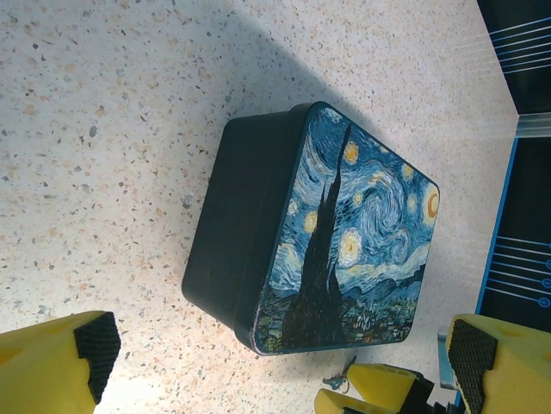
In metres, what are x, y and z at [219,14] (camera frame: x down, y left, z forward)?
(-0.119, 0.034, 0.206)

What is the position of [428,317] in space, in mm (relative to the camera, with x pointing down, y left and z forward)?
(162, -223, 484)

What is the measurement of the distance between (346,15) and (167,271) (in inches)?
10.06

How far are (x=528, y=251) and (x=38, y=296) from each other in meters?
0.824

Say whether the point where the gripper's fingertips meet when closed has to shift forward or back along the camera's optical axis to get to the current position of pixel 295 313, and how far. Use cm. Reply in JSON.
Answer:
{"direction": "forward", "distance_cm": 7.8}

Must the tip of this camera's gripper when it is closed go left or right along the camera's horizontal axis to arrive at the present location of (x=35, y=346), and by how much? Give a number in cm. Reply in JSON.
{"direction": "left", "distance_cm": 5.2}

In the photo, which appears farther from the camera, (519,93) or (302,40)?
(519,93)

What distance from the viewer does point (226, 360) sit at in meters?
0.239

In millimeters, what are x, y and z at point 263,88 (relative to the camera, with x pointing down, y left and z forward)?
(-83, 9, 235)

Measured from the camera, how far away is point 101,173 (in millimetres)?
170

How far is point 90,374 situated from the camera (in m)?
0.082

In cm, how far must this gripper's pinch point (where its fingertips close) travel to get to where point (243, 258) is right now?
7.9

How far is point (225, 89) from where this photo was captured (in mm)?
215

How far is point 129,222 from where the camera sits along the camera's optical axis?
183mm

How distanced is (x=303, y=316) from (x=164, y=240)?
0.300 feet

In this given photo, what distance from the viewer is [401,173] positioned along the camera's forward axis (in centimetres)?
22.8

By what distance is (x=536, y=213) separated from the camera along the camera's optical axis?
695 millimetres

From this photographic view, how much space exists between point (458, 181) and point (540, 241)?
328 millimetres

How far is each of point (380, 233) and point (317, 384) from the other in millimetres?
183

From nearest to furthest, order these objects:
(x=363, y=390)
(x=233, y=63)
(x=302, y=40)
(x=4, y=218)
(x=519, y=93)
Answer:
(x=4, y=218) < (x=233, y=63) < (x=302, y=40) < (x=363, y=390) < (x=519, y=93)

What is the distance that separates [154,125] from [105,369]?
0.134 metres

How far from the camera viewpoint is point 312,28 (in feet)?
0.857

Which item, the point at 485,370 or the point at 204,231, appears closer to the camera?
the point at 485,370

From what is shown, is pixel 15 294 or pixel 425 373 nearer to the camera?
pixel 15 294

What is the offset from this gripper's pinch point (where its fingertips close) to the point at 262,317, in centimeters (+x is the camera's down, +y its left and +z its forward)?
(1.7, 0.7, 6.2)

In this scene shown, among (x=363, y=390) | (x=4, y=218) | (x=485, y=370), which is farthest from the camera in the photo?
(x=363, y=390)

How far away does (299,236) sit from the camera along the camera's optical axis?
0.166 m
